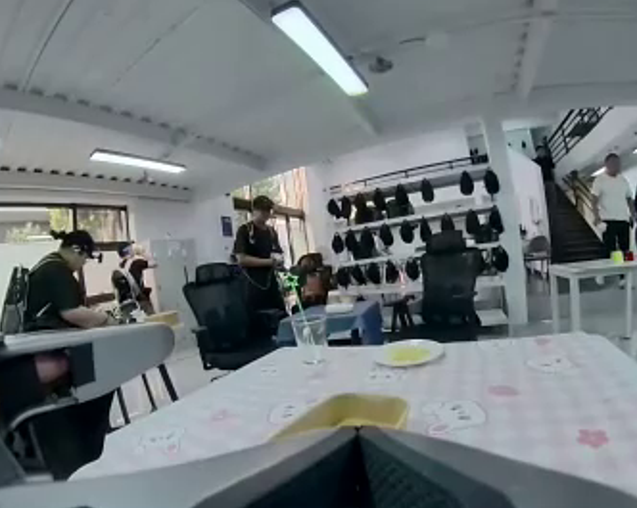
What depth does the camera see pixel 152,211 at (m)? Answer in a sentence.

It's 4.84 metres away.

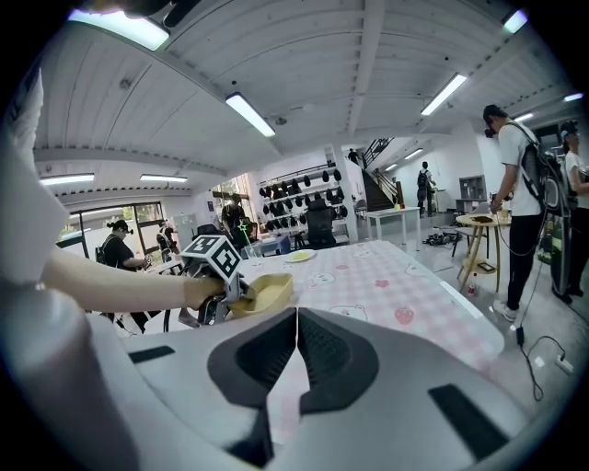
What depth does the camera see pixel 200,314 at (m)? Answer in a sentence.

It's 0.19 metres away.

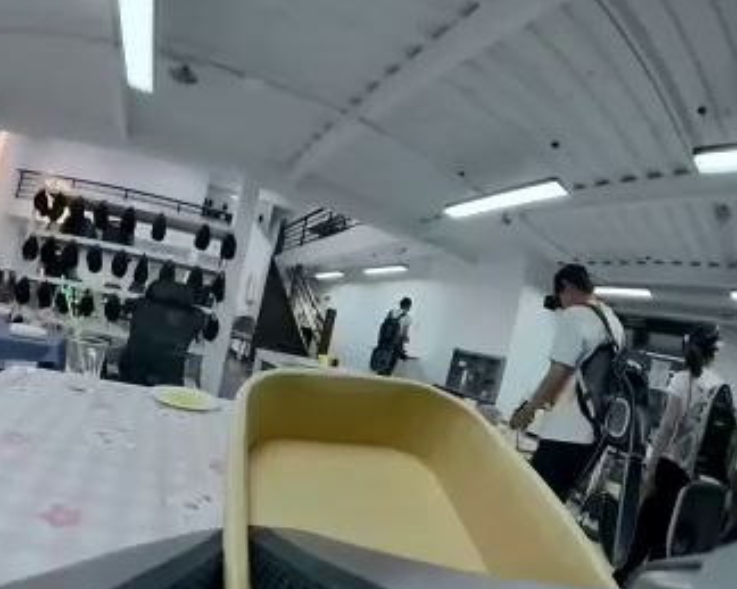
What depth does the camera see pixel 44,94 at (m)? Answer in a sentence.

It's 2.33 metres away.

